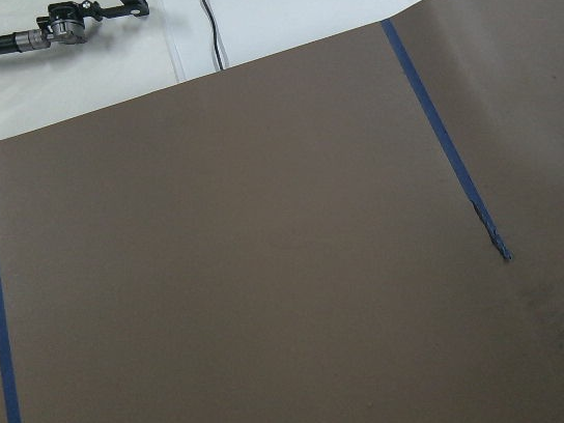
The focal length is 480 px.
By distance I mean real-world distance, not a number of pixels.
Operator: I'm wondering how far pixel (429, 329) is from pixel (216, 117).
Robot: 261 millimeters
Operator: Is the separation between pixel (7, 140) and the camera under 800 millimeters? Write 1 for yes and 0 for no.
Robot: 1
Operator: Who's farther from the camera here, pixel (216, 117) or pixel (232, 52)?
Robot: pixel (232, 52)
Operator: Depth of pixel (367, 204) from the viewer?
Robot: 409 millimeters
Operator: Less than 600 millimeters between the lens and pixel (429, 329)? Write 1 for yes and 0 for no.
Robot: 1
